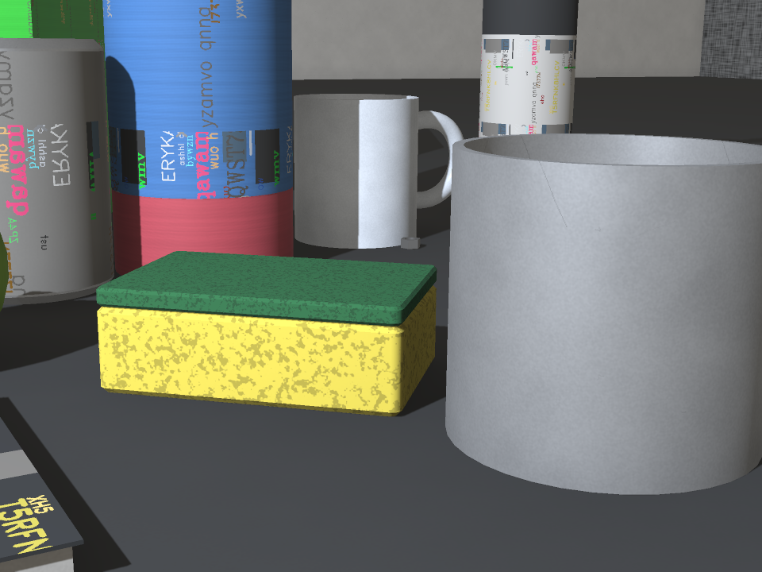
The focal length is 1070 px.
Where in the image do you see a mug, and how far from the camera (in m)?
[362, 168], 0.572 m

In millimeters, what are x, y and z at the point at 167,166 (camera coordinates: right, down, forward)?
(-96, -54, 480)

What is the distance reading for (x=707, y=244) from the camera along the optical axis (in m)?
0.26

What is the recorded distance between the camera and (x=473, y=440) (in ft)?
0.95

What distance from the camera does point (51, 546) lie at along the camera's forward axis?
216 millimetres

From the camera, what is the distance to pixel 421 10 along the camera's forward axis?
3.15m

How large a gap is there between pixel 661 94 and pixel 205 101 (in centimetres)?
203.4

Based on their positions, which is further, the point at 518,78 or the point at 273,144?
the point at 518,78

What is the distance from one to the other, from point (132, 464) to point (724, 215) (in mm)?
165

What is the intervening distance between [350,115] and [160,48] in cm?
12.7

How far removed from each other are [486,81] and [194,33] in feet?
0.84

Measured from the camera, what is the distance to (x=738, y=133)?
1.35 m

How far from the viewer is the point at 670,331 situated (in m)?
0.26

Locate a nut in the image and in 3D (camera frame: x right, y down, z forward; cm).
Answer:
[410,243], at (1.6, -2.3, 58.0)

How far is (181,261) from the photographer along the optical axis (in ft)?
1.22

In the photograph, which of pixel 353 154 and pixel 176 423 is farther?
pixel 353 154

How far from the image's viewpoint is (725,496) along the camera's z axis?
10.56 inches

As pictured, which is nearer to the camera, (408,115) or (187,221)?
(187,221)

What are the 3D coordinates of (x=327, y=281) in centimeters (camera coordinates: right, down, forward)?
(-1.7, -0.1, 34.5)
